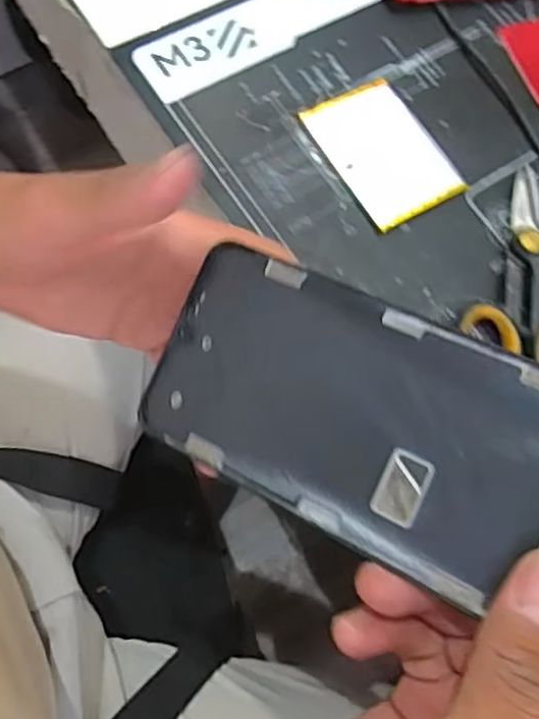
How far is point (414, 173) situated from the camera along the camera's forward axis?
0.382 metres

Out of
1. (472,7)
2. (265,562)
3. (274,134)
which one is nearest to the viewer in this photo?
(274,134)

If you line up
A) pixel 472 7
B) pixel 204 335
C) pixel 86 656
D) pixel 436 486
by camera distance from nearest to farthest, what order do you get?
1. pixel 436 486
2. pixel 204 335
3. pixel 472 7
4. pixel 86 656

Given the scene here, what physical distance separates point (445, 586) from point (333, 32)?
345 mm

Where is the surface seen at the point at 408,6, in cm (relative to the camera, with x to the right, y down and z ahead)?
(9.0, -23.0, 42.2)

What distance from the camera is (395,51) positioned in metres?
0.413

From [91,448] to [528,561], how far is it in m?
0.392

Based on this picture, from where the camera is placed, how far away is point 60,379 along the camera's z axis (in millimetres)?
505

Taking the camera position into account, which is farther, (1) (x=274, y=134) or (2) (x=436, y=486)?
(1) (x=274, y=134)

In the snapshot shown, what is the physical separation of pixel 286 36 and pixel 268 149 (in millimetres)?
85

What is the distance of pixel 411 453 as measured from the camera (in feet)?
0.677

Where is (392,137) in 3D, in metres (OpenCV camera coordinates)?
(0.072, -0.131, 0.388)

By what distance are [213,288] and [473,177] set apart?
9.17 inches

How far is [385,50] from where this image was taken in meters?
0.413

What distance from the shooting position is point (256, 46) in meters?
0.403

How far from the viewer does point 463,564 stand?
0.657 feet

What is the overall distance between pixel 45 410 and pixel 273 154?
0.258 metres

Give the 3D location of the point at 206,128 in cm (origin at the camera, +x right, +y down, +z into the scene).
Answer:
(-3.7, -13.6, 38.3)

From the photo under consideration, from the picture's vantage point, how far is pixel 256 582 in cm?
106.0

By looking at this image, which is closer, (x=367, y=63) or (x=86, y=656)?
(x=367, y=63)

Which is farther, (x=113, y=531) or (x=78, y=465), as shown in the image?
(x=113, y=531)

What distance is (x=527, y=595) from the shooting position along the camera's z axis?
183 millimetres

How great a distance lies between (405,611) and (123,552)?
1.402ft
